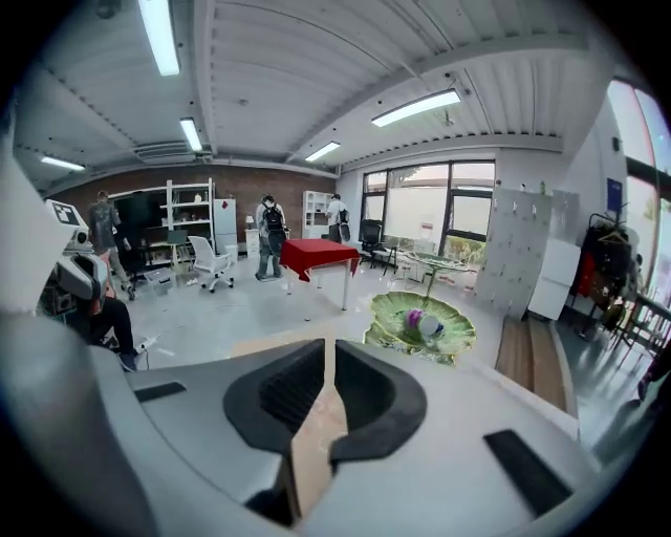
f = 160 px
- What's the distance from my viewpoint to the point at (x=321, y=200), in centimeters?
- approx. 503.1 cm
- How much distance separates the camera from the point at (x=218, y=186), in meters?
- approx. 3.441 m
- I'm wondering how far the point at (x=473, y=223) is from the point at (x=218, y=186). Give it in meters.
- approx. 5.996 m
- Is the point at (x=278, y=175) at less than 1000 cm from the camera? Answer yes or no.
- yes
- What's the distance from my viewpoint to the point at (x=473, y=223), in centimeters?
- approx. 242.0 cm
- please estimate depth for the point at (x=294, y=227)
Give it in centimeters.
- approx. 492.1 cm
